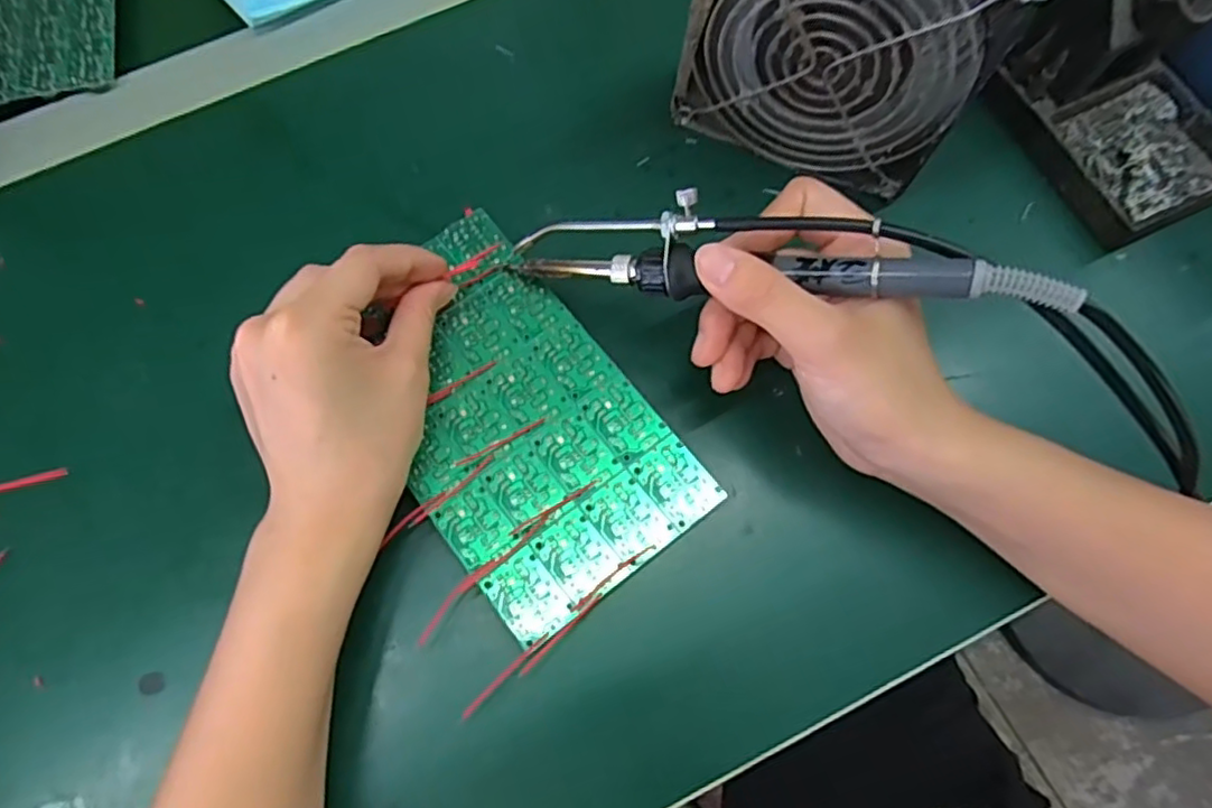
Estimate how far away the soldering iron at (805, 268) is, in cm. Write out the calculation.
Opposite edges: (512, 268), (1078, 286)
True span across the line of sight ≈ 21.2 cm
Span in pixels = √((1078 − 512)² + (286 − 268)²) = 566 px
Focal length ≈ 700 px
Distance = focal length × true span / span in pixels = 700 × 21.2 / 566 = 26.2 cm
